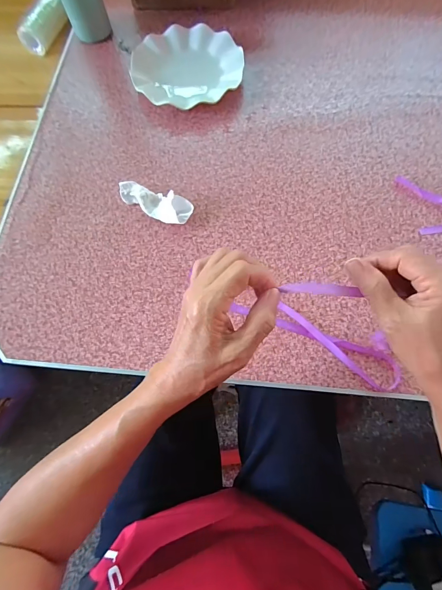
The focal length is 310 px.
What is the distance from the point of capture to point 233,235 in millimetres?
426

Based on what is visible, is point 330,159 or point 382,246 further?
point 330,159

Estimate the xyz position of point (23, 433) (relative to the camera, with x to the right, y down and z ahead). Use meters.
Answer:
(-0.647, 0.453, 1.013)

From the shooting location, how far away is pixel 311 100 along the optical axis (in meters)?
0.50

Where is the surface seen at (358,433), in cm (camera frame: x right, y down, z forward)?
(44.8, 45.2, 100.7)

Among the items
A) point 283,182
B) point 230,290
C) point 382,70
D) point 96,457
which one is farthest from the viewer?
point 382,70

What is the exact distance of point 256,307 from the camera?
24.5 cm

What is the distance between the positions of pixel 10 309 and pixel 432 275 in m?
0.46

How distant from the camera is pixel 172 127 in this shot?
487mm

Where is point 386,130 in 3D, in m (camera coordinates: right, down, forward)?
(0.256, -0.252, 0.476)

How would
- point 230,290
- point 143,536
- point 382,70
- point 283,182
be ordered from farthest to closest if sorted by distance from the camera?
point 382,70 > point 283,182 > point 143,536 > point 230,290

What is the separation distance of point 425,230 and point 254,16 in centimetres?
49.8

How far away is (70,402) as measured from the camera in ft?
3.43

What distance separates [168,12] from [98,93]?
0.23 m

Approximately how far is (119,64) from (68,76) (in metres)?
0.09

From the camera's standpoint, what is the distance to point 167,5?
1.863ft

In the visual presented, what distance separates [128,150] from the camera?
477 millimetres

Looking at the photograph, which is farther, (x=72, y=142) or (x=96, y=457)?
(x=72, y=142)

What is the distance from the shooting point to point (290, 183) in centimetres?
45.0

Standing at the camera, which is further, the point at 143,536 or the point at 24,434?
the point at 24,434

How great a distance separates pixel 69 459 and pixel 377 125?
23.29 inches

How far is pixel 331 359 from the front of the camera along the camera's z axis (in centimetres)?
36.6

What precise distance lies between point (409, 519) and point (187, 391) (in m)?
0.60
